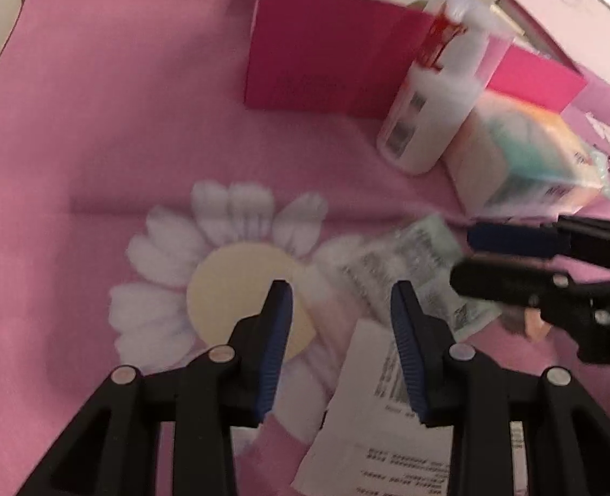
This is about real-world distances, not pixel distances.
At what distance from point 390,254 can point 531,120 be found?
5.55 inches

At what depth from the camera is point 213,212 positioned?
16.2 centimetres

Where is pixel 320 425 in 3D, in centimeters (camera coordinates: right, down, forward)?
(0.5, 7.7, 12.9)

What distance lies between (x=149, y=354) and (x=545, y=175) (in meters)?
0.232

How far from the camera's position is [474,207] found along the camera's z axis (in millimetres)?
187

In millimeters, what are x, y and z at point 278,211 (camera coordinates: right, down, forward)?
(-14, -18, 168)

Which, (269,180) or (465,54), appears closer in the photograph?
(465,54)

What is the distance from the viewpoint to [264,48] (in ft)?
0.541

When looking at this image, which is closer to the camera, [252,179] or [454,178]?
[252,179]

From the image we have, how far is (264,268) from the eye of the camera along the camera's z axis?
15.8cm

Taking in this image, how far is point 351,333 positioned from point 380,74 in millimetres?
157

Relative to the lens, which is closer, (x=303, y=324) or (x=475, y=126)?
(x=303, y=324)

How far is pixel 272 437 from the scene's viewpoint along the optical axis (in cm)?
12.3

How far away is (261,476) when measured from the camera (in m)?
0.114

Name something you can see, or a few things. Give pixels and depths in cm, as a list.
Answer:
- pink box [333,67]: 18.2 cm

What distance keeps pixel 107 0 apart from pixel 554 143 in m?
0.455

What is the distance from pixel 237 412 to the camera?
72mm

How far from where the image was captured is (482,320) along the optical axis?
0.161 m
